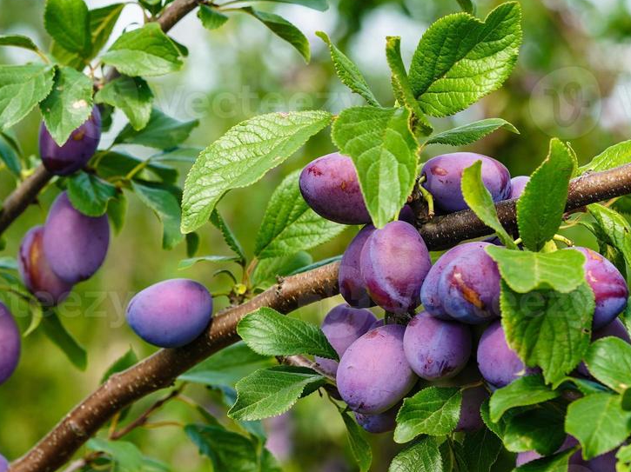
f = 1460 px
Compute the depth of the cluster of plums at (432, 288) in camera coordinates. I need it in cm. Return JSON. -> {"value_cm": 59.7}
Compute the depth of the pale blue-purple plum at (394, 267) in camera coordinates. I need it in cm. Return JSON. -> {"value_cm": 61.2}
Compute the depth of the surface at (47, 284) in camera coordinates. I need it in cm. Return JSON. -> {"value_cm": 80.8}
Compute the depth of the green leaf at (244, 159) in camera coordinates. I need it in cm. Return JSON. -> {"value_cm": 60.3}
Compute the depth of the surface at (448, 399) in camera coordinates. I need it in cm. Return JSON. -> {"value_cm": 61.2}
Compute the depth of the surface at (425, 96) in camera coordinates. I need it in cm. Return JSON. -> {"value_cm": 60.6}
